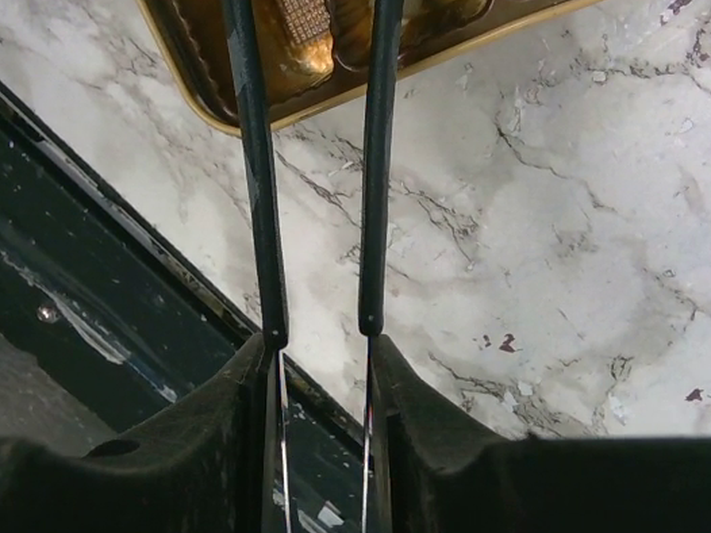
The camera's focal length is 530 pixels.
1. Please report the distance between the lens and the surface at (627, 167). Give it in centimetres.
Around 18.6 cm.
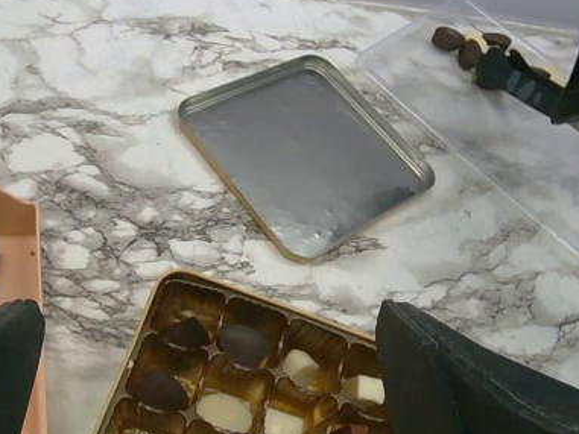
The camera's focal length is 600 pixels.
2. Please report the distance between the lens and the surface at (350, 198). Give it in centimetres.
Around 53.6 cm.
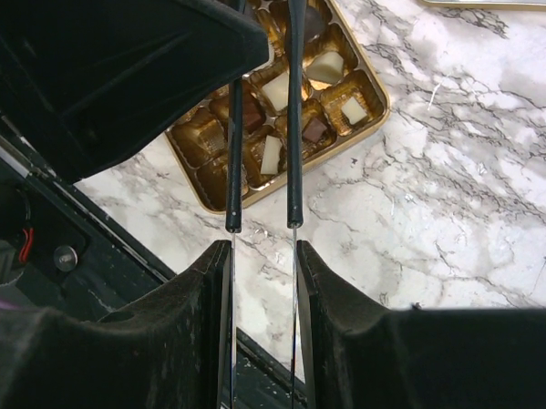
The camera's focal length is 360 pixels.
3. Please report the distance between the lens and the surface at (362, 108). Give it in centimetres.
Around 29.8 cm.
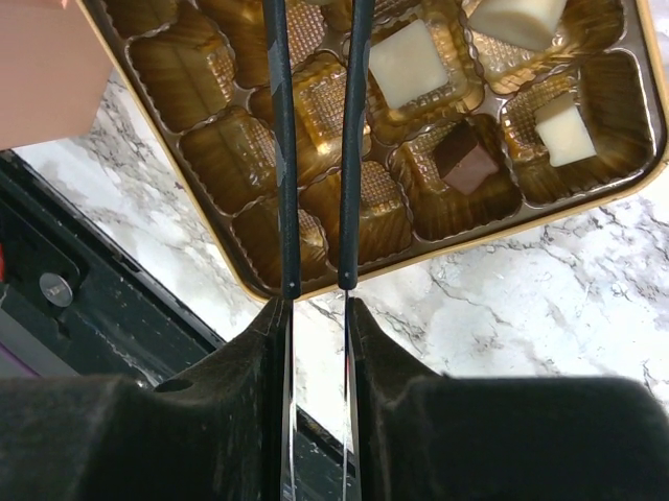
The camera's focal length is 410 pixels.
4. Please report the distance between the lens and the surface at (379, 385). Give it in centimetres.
Around 7.0 cm.
